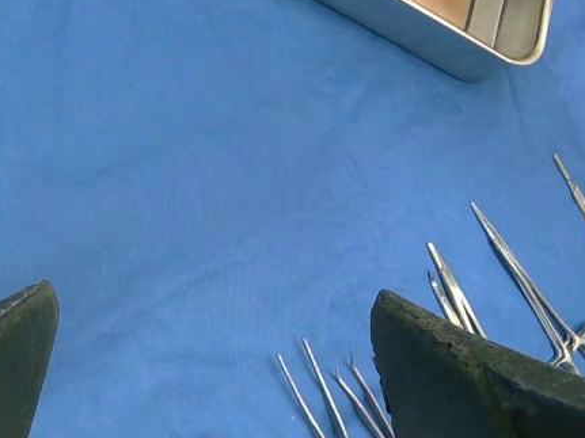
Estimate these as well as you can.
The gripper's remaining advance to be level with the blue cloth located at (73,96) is 6.9 in.
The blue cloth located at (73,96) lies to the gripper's left.
